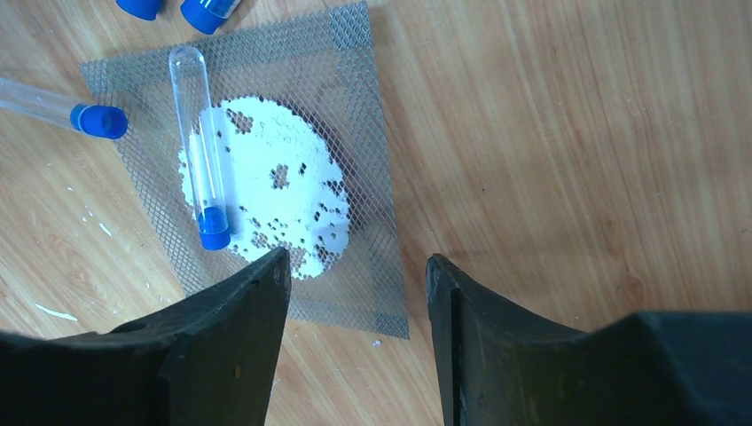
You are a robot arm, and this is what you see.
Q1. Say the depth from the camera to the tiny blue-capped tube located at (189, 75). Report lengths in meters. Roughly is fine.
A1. 0.15m

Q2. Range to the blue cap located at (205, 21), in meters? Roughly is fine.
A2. 0.13m

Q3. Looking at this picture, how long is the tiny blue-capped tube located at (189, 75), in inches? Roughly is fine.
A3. 3in

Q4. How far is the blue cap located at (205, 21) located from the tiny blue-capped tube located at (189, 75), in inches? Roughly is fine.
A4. 1in

